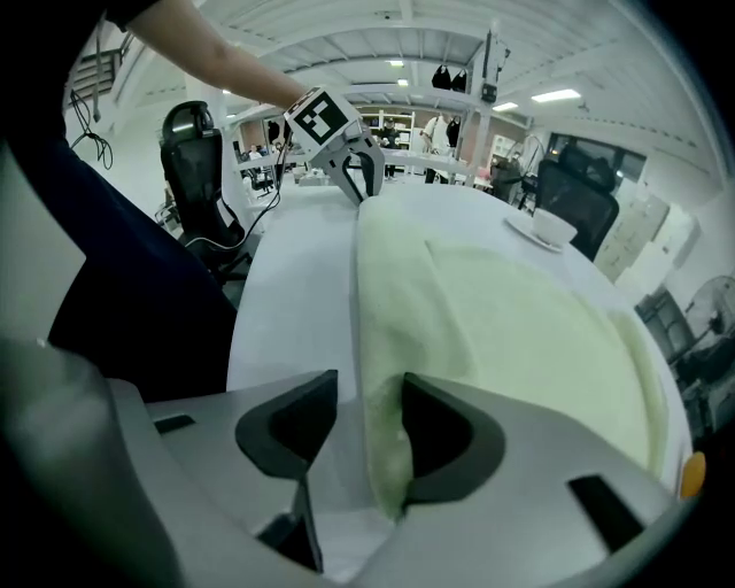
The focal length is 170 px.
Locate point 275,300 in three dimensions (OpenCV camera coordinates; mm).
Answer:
(-91, 9, 153)

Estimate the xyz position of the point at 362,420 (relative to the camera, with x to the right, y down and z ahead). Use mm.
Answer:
(-4, 79, 91)

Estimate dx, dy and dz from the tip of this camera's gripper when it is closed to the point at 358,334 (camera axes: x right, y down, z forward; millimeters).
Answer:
(-1, -19, 25)

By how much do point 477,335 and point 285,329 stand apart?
0.164m

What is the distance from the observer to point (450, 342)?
12.2 cm

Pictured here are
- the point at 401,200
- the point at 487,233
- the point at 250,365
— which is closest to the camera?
the point at 250,365

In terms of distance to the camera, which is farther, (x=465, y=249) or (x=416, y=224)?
(x=416, y=224)

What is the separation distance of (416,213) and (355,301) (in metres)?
0.236

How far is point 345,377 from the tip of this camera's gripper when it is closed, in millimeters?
12

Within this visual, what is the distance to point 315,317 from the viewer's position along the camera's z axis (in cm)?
14.3

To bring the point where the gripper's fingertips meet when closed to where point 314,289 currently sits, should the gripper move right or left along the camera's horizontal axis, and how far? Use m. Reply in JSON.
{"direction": "left", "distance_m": 0.047}

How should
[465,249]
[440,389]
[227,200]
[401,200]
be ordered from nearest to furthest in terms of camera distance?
1. [440,389]
2. [465,249]
3. [401,200]
4. [227,200]

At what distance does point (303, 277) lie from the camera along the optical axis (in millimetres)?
176

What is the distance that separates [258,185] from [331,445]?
160.87 inches

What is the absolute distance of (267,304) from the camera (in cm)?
14.9

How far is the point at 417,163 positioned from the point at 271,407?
1.212 m

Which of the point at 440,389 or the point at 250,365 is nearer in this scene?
the point at 440,389

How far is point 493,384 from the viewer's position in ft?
0.351

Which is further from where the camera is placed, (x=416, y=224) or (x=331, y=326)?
(x=416, y=224)

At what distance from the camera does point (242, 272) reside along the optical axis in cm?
114.1

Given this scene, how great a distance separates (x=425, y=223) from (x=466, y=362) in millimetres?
230

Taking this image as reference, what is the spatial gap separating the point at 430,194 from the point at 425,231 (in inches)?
8.50

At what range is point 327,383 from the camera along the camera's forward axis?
9.9 cm

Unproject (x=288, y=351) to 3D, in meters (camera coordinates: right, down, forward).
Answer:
(-0.061, 0.047, 0.120)

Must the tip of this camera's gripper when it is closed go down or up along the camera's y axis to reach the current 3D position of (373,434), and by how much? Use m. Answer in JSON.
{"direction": "down", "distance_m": 0.042}

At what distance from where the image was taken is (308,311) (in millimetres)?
146

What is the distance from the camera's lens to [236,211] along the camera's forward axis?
4.242ft
